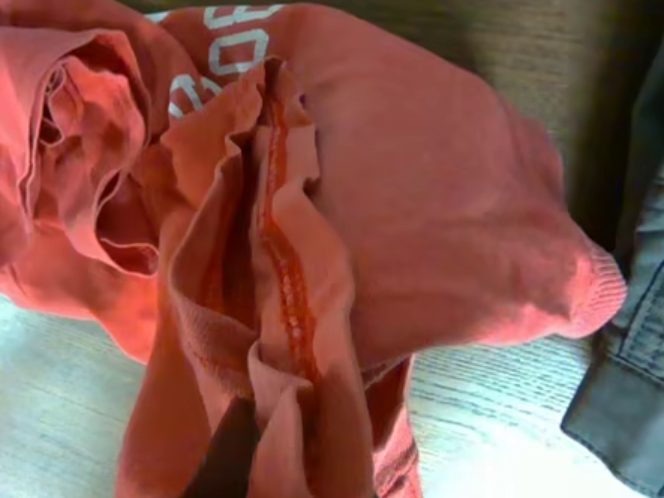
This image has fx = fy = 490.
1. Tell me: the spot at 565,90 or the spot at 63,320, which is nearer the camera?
The spot at 565,90.
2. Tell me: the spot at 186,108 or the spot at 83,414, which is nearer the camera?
The spot at 186,108.
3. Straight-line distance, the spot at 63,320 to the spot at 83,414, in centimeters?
They're about 7 centimeters apart.
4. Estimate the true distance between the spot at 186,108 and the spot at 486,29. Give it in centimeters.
Roughly 13 centimeters.
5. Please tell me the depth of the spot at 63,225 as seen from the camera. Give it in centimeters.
Close to 23 centimeters.
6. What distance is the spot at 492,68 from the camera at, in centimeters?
21 centimeters or so.
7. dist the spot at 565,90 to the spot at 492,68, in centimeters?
They're about 3 centimeters apart.
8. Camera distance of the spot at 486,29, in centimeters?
Roughly 21 centimeters.
